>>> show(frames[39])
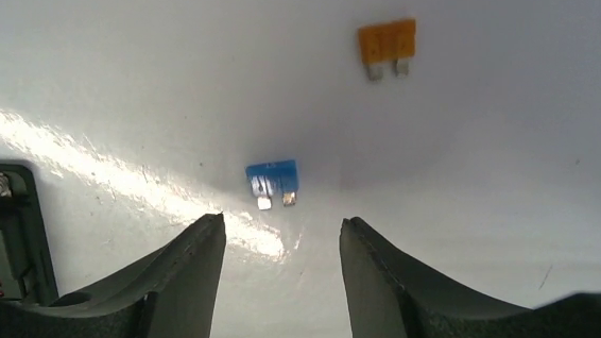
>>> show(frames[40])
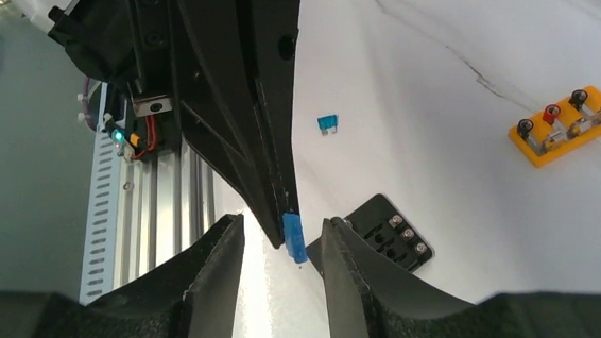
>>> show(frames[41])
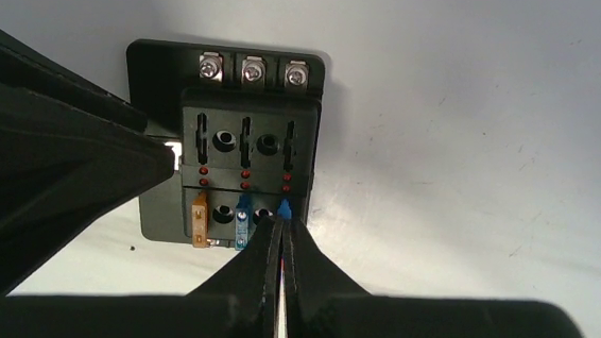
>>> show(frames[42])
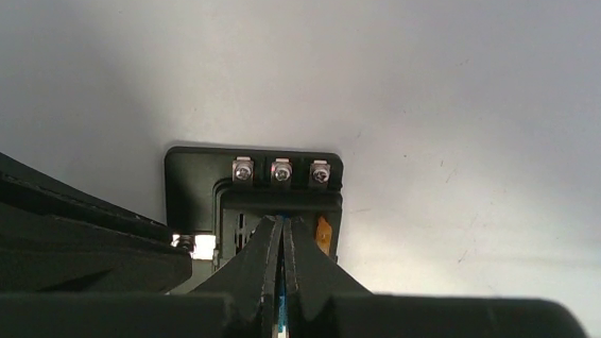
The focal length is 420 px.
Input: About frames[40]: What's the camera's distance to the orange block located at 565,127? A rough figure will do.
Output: Roughly 332 millimeters.
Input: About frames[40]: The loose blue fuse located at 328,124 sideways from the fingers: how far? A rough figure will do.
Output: Approximately 44 millimeters to the right.
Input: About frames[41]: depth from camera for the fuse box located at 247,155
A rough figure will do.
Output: 145 millimeters or so.
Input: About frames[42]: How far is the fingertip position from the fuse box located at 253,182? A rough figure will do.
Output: 19 millimeters, roughly.
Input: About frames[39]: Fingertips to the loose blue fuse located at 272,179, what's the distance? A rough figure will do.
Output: roughly 21 millimeters
